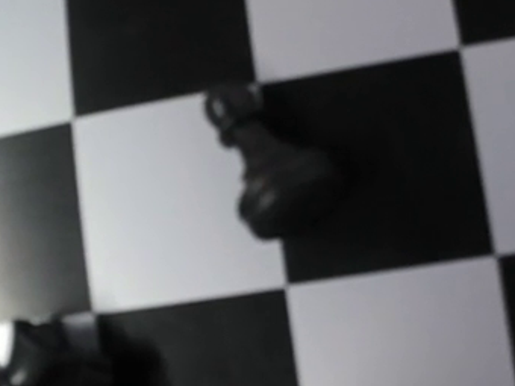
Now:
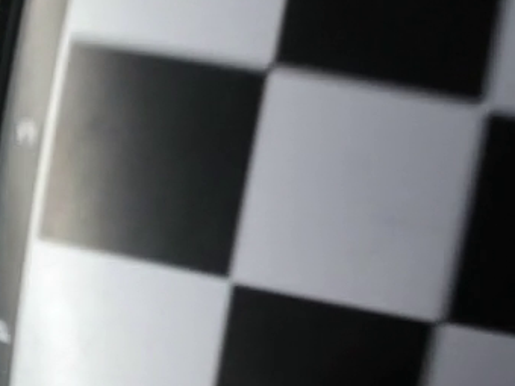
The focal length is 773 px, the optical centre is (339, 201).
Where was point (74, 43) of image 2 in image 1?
out of view
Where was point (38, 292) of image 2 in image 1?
out of view
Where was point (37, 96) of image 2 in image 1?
out of view
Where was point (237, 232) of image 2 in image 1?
out of view
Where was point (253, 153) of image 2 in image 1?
out of view
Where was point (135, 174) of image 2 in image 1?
out of view
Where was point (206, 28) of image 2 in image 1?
out of view
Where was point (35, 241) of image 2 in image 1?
out of view
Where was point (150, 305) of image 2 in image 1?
out of view
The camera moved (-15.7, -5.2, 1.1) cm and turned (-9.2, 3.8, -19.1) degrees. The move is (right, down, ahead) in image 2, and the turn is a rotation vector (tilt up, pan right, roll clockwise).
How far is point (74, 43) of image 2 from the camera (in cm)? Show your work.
Match in image 1: out of view, so can't triangulate
Depth ≈ 11.3 cm
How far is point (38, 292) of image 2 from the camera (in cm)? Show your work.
Match in image 1: out of view, so can't triangulate
Depth ≈ 11.6 cm
